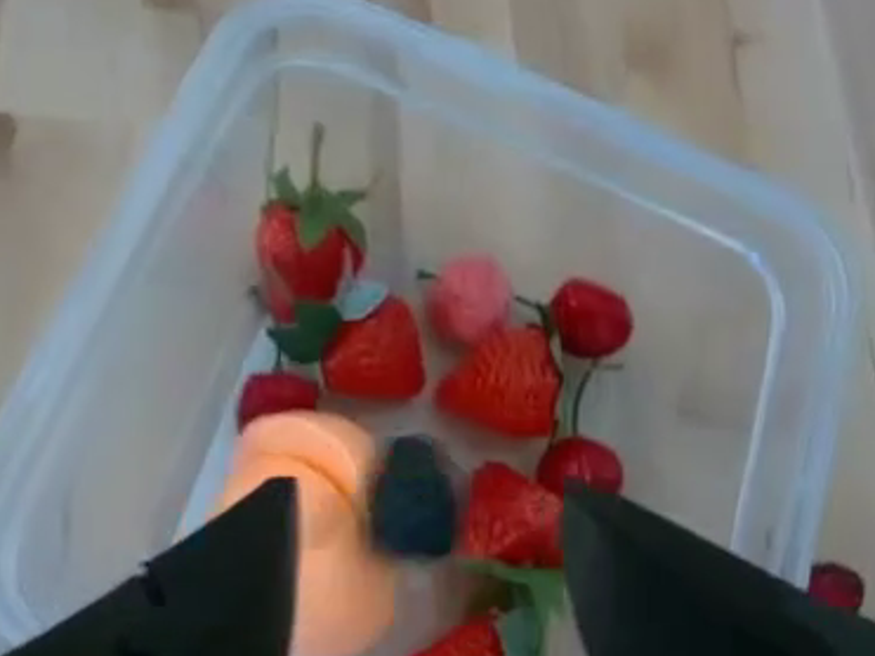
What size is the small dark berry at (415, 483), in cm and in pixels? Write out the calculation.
Actual size ≈ 3.0 cm
Opposite edges: (415, 435), (415, 560)
Size in pixels = 560 - 435 = 125 px
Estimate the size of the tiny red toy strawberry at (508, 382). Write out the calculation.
Actual size ≈ 3.5 cm
Opposite edges: (442, 382), (560, 382)
Size in pixels = 560 - 442 = 118 px
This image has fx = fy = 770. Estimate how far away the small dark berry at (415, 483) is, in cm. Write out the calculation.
Distance = focal length × actual size / size in pixels = 770 × 3.0 / 125 = 18.5 cm
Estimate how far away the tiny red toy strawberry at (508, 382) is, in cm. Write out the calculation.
Distance = focal length × actual size / size in pixels = 770 × 3.5 / 118 = 22.8 cm
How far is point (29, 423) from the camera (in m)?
0.22
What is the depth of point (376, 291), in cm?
22.9
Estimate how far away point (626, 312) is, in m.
0.24
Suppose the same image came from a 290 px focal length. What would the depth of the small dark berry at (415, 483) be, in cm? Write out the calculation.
Distance = focal length × actual size / size in pixels = 290 × 3.0 / 125 = 7.0 cm
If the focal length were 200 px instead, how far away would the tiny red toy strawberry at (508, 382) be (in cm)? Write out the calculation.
Distance = focal length × actual size / size in pixels = 200 × 3.5 / 118 = 5.9 cm
